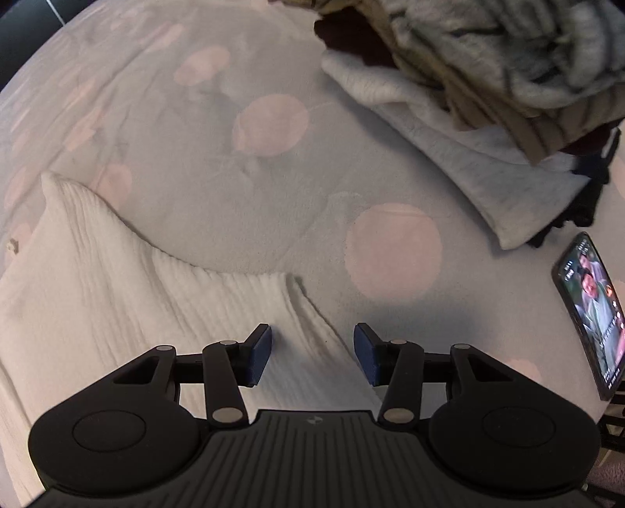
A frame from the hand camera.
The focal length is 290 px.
how far behind the spot at (494, 435), depth-wise, is the spot at (166, 283)? (in cm) 13.7
how far behind the spot at (406, 414), depth-wise, is the spot at (335, 137)? (in cm) 14.4
What's the depth to the spot at (397, 119)? (in cm) 17.8
Where along the depth axis is the spot at (365, 248), counting from the camera? (in cm) 18.1
How far are the spot at (365, 248) and the spot at (363, 91) from each other? (in cm) 10.1
Work out how far the spot at (363, 91) is from the camera's viewpoint. (in cm) 15.8
Next, the distance between the spot at (494, 435) and the spot at (166, 283). (in cm) 19.9
